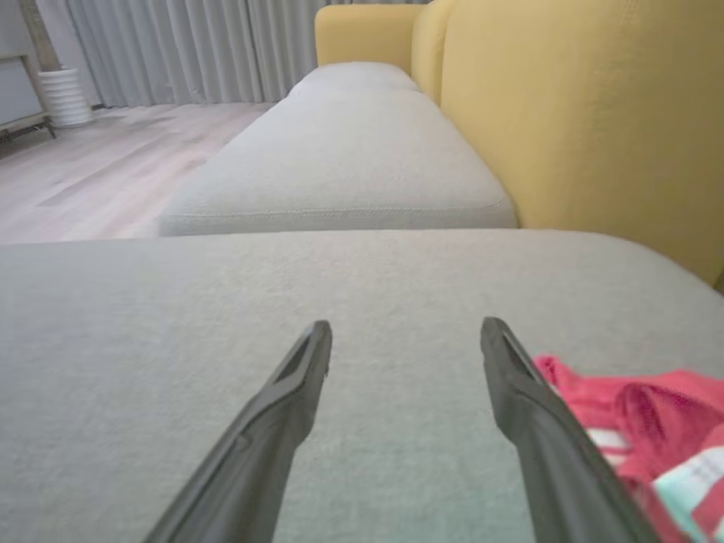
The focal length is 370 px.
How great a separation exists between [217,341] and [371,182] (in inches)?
15.42

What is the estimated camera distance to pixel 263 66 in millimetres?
3334

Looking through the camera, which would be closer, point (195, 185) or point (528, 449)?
point (528, 449)

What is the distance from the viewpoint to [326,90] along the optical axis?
133.0 cm

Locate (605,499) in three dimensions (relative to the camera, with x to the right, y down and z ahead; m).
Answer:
(0.038, 0.036, 0.051)

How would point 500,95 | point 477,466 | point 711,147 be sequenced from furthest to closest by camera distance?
point 500,95 > point 711,147 > point 477,466

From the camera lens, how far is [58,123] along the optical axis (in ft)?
9.101

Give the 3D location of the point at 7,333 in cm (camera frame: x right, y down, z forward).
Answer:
(-23.6, 4.2, 26.0)

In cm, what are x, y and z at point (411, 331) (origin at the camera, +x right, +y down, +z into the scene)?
(3.3, 4.0, 24.2)

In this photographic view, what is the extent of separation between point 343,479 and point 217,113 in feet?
11.067

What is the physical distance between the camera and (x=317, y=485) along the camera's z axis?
16.1 cm

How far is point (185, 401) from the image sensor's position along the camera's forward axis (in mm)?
203

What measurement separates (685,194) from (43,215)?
75.16 inches

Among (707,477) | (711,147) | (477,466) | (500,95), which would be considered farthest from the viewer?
(500,95)

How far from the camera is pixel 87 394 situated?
21.1 cm

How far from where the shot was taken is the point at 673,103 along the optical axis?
1.291 ft

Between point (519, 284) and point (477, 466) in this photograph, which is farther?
point (519, 284)

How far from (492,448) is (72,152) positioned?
9.102ft

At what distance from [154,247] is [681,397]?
0.412 m

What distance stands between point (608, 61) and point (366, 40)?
238.0cm

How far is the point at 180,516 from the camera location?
0.186ft

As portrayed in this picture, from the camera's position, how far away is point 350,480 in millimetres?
162

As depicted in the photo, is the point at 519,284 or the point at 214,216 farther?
the point at 214,216
